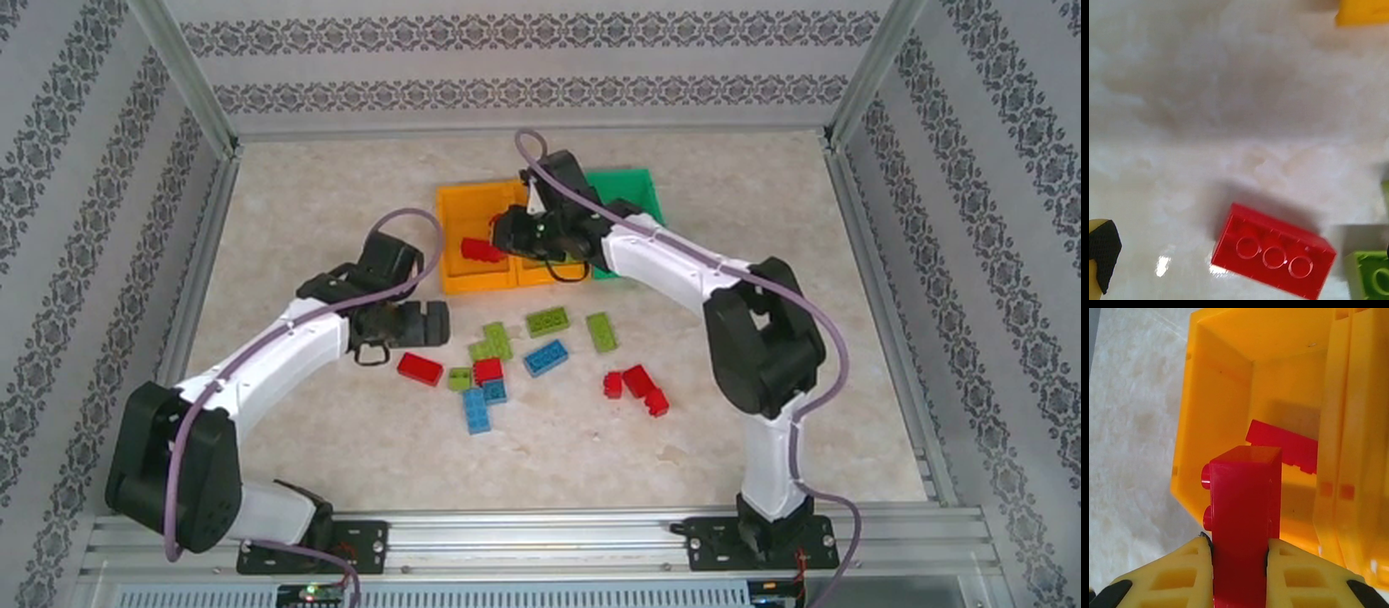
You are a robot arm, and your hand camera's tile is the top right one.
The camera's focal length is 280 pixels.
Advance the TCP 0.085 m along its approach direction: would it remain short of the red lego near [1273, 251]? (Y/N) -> N.
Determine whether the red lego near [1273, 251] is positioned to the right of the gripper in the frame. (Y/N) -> Y.
